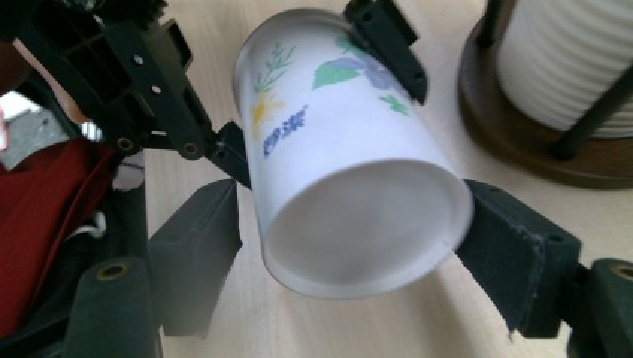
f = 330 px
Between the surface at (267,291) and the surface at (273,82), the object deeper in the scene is the surface at (267,291).
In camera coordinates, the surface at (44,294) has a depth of 22.1cm.
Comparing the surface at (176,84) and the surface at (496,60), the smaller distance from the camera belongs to the surface at (176,84).
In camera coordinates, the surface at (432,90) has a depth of 16.7cm.
